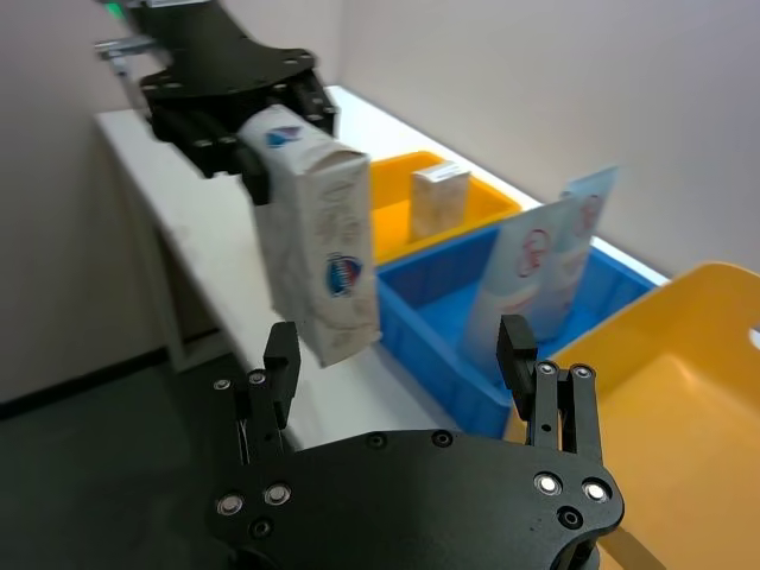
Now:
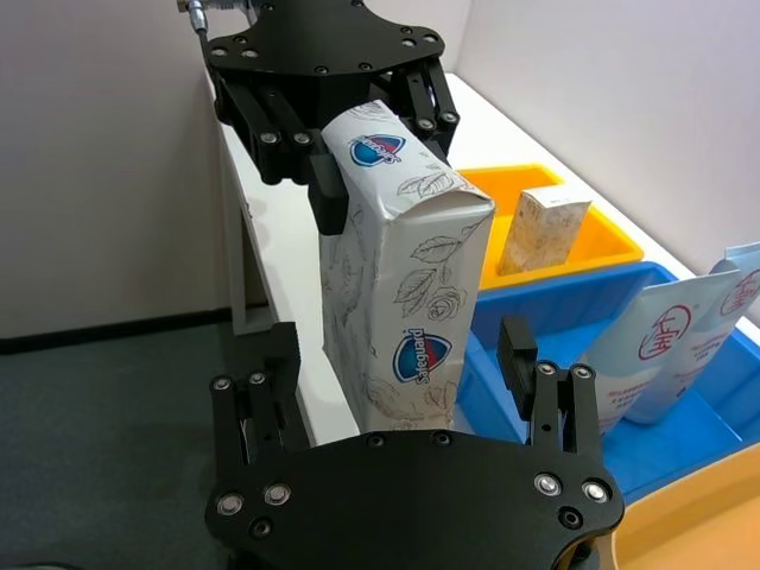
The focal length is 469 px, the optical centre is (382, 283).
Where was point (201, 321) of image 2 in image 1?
[138, 366]
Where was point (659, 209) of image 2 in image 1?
[532, 171]
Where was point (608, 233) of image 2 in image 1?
[491, 196]
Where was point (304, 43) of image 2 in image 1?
[216, 77]
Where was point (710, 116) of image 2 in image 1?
[551, 89]
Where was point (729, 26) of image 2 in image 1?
[546, 16]
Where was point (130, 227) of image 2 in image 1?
[44, 285]
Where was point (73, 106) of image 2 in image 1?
out of view
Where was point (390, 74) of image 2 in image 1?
[282, 86]
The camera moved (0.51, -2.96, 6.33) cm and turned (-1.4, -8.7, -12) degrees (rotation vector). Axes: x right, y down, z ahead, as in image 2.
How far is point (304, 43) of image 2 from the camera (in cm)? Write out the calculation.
Same point in image 1: (216, 77)
Lens distortion: small
Without the rotation = (216, 77) rotated by (1.4, 8.7, 12) degrees = (336, 48)
Shift in x = 336 − 304 = 32 px
Pixels from centre = 336 − 382 = -46 px
Depth = (focal length × move right − pixels from centre × move ahead) / shift = (469 × 0.51 − (-46) × 6.33) / 32 = (239.19 − (-291.18)) / 32 = 530.37 / 32 = 16.6 cm
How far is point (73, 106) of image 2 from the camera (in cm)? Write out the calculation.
Same point in image 1: out of view, so can't triangulate
Estimated depth ≈ 82.2 cm
